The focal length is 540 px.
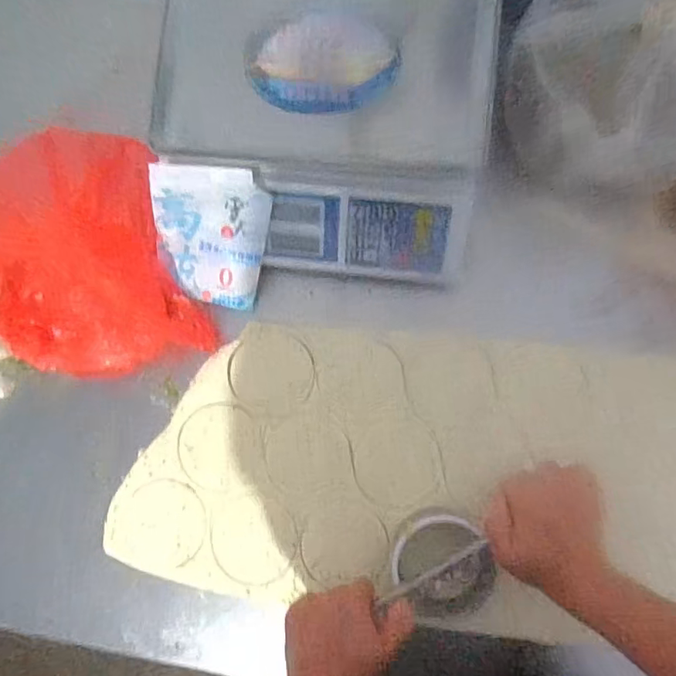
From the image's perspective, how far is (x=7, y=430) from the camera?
66.1 cm

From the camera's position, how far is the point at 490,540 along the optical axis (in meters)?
0.513

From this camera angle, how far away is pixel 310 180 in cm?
57.0

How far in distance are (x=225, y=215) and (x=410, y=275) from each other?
0.211 m

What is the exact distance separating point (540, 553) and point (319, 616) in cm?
21.9

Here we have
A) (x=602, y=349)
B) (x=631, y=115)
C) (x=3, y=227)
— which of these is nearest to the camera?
(x=631, y=115)

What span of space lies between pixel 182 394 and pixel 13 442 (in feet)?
0.732

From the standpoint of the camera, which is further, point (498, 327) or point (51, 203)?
point (498, 327)

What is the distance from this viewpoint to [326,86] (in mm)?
564

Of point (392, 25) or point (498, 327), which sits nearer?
point (392, 25)

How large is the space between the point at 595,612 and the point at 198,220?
536 mm

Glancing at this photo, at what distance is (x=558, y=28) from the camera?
0.533 metres

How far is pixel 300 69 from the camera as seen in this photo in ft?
1.860

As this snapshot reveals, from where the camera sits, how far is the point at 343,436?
62.2 centimetres

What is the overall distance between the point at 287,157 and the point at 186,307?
0.668 feet

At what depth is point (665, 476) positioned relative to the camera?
0.604 metres

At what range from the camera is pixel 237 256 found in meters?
0.607

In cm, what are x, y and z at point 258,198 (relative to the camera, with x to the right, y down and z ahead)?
(-8.3, -14.5, 57.4)

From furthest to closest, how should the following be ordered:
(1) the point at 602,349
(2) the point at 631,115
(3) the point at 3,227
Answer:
(1) the point at 602,349 > (3) the point at 3,227 > (2) the point at 631,115

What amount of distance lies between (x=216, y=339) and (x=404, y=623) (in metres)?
0.367

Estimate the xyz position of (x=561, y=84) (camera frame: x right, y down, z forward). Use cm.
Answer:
(21.2, -24.0, 52.9)

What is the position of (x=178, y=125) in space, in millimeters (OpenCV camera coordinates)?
(-158, -209, 545)
